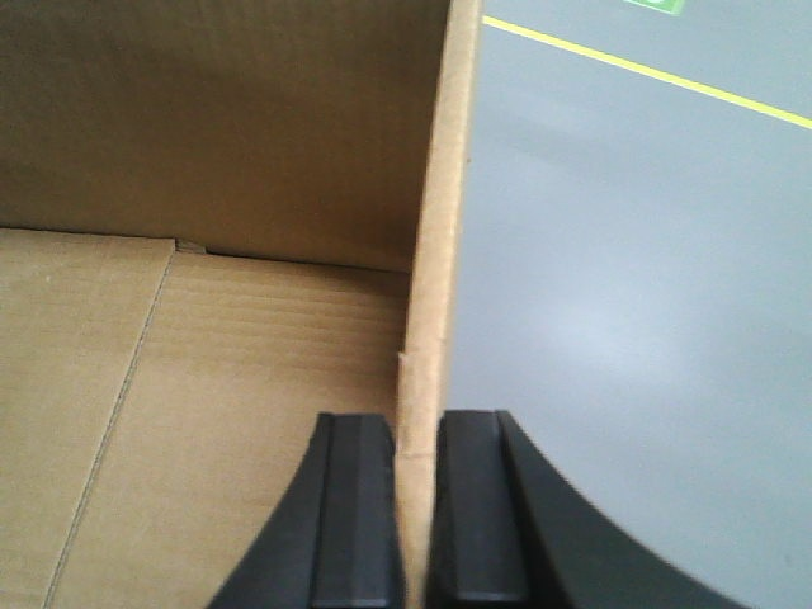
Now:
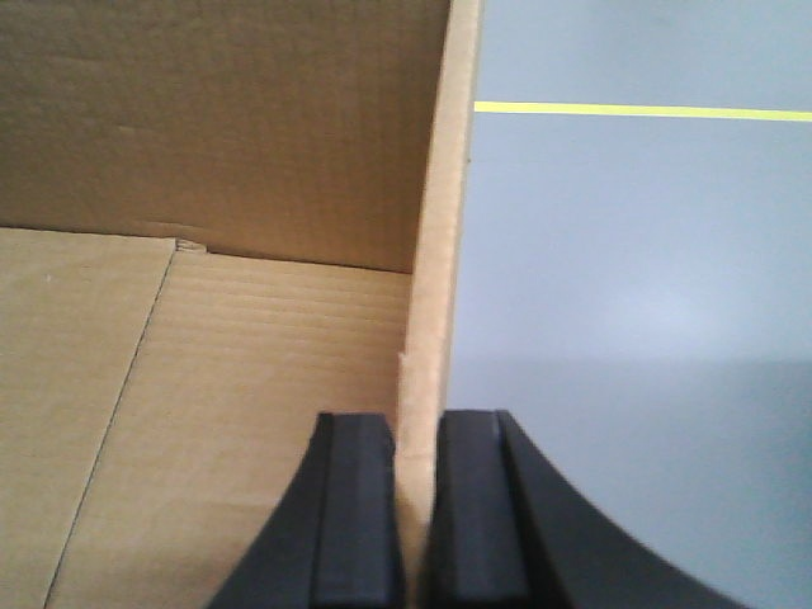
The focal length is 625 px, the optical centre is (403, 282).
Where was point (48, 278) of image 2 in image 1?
[43, 280]
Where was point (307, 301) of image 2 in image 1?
[305, 303]
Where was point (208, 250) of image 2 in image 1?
[207, 251]
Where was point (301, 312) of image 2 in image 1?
[298, 315]
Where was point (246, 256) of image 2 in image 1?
[243, 258]
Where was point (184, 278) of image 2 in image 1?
[180, 280]
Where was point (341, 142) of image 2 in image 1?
[339, 144]
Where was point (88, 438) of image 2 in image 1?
[83, 443]
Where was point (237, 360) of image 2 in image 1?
[234, 364]
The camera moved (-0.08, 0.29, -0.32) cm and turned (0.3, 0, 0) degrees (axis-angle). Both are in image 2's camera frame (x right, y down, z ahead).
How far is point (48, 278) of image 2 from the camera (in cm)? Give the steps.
In image 1: (43, 280)
Lens distortion: small
Corrected for the turn = (43, 280) rotated by (-0.3, 0, 0) degrees = (43, 283)
Shift in x = 43 - 48 = -5 px, too small to triangulate
Estimated depth ~ 34.5 cm
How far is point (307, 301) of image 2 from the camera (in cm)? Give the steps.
In image 1: (305, 303)
Lens distortion: small
Corrected for the turn = (305, 303) rotated by (-0.3, 0, 0) degrees = (305, 306)
Shift in y = 306 - 301 = 5 px, too small to triangulate
Estimated depth ~ 33.4 cm
